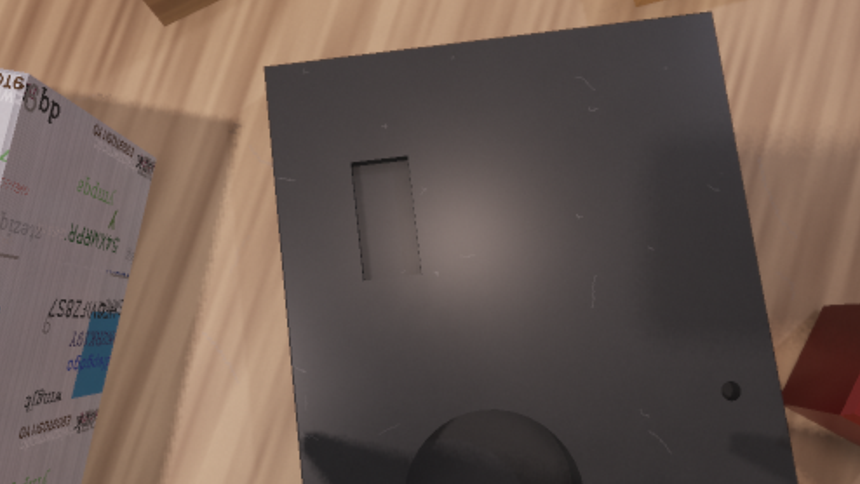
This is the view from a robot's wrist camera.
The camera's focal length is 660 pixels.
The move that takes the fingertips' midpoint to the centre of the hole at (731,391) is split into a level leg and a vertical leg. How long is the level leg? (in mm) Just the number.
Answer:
65
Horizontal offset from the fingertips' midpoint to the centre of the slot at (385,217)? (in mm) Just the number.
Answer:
56
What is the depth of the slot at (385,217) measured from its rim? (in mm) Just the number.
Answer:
4
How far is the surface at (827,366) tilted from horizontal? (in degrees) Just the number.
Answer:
90
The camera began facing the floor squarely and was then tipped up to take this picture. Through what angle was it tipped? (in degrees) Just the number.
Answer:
8
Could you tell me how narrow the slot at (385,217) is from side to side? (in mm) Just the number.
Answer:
14
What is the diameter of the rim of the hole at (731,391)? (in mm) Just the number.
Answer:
4
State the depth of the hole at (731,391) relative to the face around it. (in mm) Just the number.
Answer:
4
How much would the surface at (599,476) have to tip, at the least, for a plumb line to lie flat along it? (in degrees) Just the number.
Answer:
90
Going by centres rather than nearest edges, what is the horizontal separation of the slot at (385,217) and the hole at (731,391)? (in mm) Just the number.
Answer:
87
